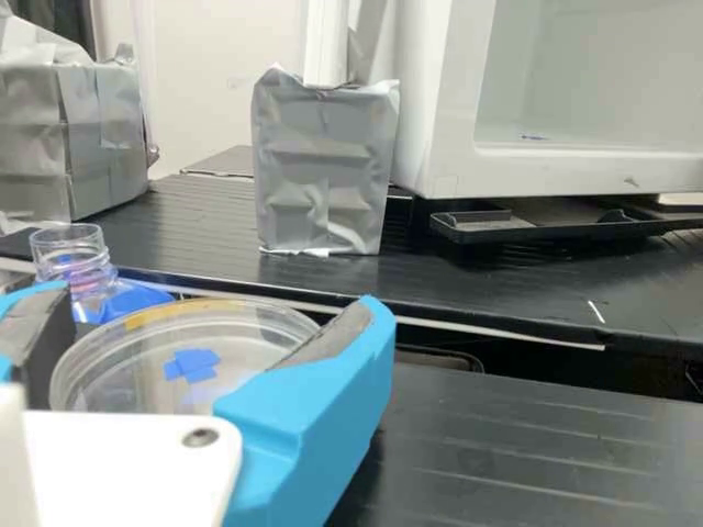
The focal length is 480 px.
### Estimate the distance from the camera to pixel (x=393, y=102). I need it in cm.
The camera is 30.8 centimeters from pixel (x=393, y=102).

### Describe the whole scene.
A gripper with blue and dark grey fingers is in the foreground, near a clear round container and a small clear bottle neck. Behind it, grey wrapped objects and a white open-fronted box sit on a black ridged surface. A pale wall is visible in the background.

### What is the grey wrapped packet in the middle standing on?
It is standing on a black ridged surface.

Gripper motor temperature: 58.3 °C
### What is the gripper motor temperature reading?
The gripper motor temperature reads 58.3 °C.

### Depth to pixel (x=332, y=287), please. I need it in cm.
Looks like 29.5 centimeters.

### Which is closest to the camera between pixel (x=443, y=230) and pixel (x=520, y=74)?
The nearer one is pixel (x=443, y=230).

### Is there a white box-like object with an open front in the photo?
Yes, a white box-like object with an open front is on the right.

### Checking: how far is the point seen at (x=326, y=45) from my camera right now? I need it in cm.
29.3 centimeters, roughly.

